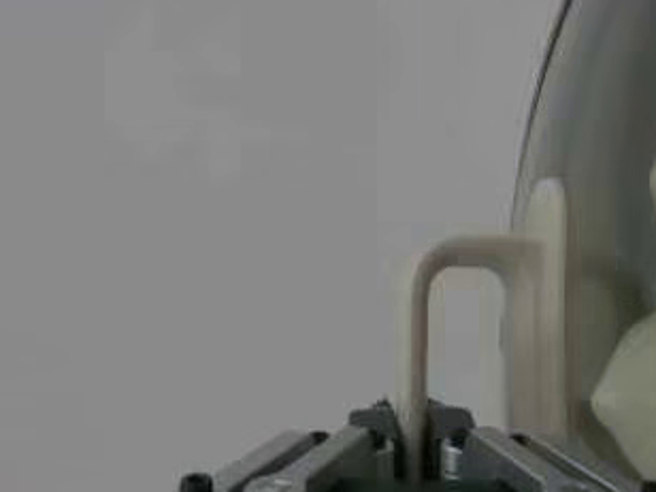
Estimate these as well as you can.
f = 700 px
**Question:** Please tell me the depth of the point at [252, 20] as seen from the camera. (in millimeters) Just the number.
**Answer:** 535

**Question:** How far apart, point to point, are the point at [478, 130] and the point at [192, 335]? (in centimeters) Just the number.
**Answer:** 25.8

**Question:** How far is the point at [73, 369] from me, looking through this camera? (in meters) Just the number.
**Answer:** 0.509

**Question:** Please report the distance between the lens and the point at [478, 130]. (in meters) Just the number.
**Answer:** 0.522

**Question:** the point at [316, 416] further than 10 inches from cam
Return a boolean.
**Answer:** True

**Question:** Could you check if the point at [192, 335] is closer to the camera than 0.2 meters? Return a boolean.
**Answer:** False

